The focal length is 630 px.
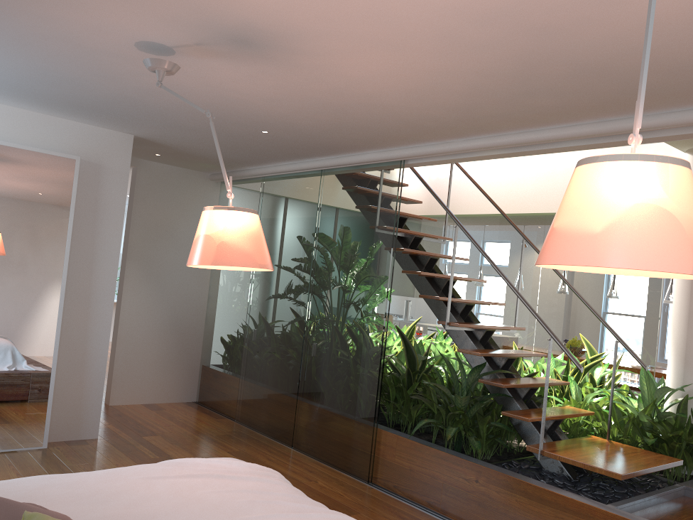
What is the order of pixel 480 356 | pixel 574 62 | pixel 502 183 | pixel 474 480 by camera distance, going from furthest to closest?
pixel 502 183 > pixel 480 356 > pixel 474 480 > pixel 574 62

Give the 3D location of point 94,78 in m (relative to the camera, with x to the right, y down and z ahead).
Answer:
(-1.38, -0.99, 3.44)

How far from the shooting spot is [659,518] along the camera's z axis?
132 inches

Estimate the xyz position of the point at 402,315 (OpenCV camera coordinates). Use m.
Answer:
(0.69, 0.68, 7.76)

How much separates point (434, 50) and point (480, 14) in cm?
38

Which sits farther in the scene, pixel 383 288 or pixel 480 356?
pixel 383 288

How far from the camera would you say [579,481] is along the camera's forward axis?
374 cm

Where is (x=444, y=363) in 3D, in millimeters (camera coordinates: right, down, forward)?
(903, 956, 5826)

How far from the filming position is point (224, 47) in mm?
2744

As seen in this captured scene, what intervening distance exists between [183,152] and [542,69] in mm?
3576

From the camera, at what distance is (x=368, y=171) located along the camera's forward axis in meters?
4.72

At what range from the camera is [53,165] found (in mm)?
4440

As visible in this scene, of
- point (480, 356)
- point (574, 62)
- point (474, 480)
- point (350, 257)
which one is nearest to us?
point (574, 62)

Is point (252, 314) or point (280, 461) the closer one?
point (280, 461)

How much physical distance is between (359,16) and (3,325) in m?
3.35

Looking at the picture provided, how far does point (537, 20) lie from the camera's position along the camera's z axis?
216 centimetres

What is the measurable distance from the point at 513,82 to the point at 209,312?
4.43 meters

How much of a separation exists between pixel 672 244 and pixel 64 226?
13.8ft

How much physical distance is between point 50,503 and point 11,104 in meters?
3.20

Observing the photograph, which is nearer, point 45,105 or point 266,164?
point 45,105

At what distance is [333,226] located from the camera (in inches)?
196

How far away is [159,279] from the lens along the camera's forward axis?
6.18 meters

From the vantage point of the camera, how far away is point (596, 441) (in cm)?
406
